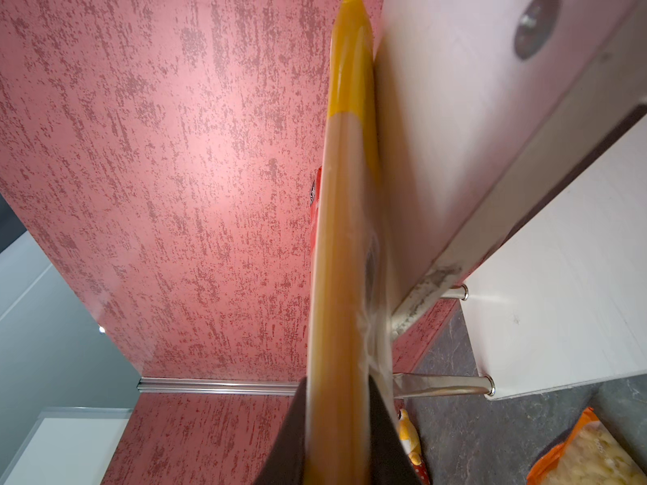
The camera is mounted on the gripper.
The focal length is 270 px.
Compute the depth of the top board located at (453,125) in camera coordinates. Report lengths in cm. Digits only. 8.4
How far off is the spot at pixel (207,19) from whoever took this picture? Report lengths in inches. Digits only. 13.3
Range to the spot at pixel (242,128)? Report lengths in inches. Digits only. 16.5
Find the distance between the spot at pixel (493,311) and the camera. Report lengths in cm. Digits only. 46.3
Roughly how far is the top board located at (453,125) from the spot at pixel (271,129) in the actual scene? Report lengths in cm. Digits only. 38.2
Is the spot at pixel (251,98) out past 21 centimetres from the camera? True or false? true
